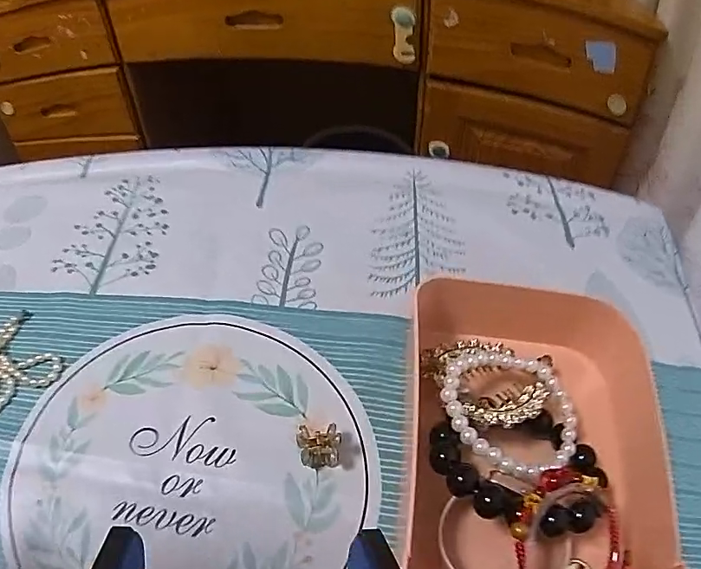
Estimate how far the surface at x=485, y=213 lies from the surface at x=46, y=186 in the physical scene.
~36.3cm

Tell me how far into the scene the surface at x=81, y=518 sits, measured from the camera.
~22.4cm

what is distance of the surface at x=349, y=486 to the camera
~24.5cm

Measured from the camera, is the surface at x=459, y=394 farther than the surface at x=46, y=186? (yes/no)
no

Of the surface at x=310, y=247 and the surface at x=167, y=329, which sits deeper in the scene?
the surface at x=310, y=247

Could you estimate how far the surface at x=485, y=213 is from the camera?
~38.4cm

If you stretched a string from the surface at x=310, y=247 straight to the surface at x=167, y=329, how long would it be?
~10.8cm

